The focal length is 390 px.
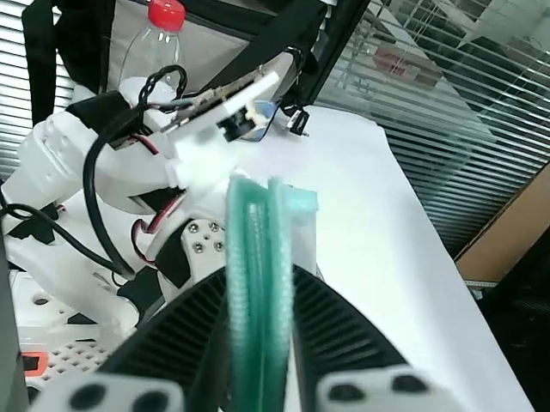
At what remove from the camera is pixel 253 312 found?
109 millimetres

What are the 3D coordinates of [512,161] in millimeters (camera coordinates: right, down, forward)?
(706, -137, 1198)

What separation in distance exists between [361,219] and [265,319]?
52.3 cm

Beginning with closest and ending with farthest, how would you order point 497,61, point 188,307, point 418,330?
point 188,307 → point 418,330 → point 497,61

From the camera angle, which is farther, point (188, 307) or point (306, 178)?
point (306, 178)

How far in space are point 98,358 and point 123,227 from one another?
0.143 meters

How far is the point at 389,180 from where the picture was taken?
71.9cm

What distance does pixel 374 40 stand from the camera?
82.8cm

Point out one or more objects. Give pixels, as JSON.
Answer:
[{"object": "stiffer zipper band", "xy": [258, 249]}]

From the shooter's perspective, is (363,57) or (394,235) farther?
(363,57)

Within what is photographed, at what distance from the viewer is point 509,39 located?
881 millimetres

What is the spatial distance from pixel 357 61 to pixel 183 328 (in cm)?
85.5

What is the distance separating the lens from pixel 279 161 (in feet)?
2.040

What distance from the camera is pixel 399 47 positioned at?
2.790 feet

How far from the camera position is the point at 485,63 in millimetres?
923

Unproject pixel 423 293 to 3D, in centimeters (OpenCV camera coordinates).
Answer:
(20.4, 12.8, 56.7)

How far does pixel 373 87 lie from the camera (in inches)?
35.85

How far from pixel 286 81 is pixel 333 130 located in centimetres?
15.8
